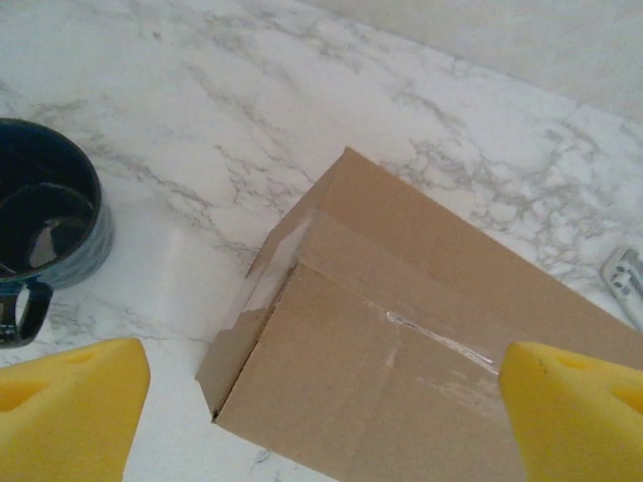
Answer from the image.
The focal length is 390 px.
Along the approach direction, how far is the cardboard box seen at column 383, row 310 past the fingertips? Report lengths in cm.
6.5 centimetres

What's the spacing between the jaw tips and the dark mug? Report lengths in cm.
26.7 centimetres

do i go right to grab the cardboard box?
Yes

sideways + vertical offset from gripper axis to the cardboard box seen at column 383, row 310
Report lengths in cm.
Right: 2.5 centimetres / down: 3.8 centimetres

